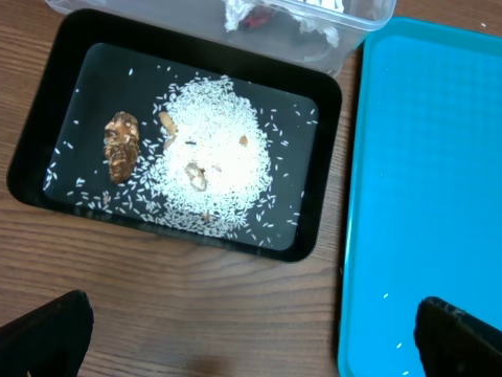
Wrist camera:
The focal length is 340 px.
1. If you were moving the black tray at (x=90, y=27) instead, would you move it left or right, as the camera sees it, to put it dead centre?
right
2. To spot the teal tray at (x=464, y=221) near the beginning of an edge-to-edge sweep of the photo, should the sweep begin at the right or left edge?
right
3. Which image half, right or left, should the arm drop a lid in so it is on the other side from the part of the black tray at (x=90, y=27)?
right
